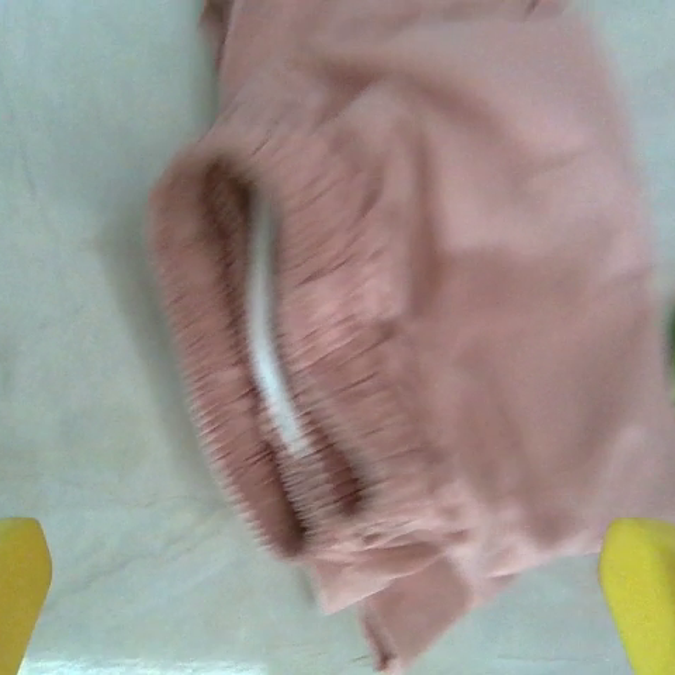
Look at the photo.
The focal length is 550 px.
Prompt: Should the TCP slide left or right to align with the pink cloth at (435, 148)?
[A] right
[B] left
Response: [A]

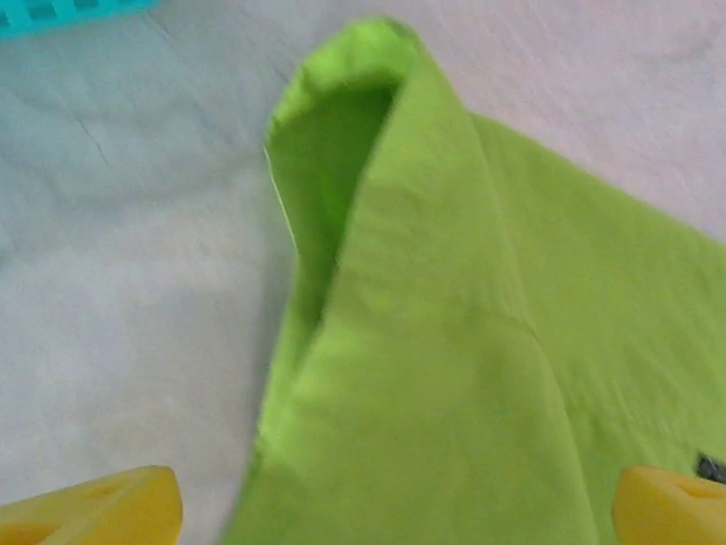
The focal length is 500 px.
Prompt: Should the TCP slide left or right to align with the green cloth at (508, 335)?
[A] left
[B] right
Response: [B]

